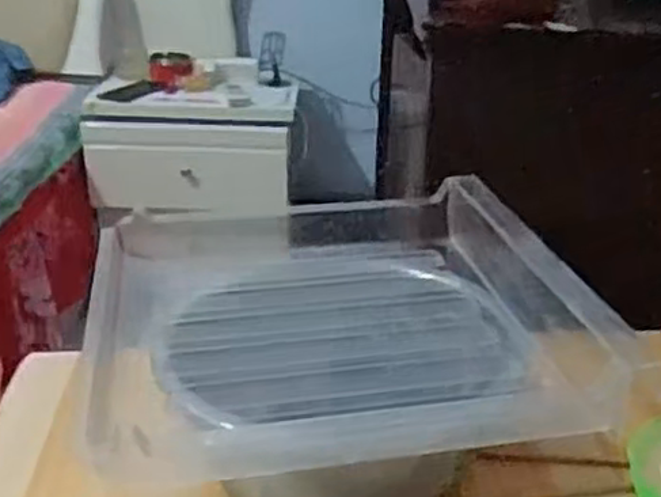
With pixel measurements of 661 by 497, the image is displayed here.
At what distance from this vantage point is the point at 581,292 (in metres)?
0.622

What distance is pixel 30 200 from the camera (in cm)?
176.9

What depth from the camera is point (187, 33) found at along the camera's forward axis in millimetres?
2280

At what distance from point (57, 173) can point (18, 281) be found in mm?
293

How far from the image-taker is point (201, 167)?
195.8 centimetres

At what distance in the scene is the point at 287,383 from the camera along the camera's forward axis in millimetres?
693

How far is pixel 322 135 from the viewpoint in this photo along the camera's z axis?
2331 mm

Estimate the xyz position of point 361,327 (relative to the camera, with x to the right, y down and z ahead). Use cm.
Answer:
(2.8, 7.0, 75.5)

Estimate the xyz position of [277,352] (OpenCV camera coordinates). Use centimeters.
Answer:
(-4.3, 8.7, 72.8)

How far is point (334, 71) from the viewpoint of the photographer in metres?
2.269

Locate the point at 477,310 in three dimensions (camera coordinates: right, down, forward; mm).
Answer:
(128, 54, 745)

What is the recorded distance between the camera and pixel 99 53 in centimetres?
212.3

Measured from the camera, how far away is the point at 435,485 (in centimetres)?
68.7
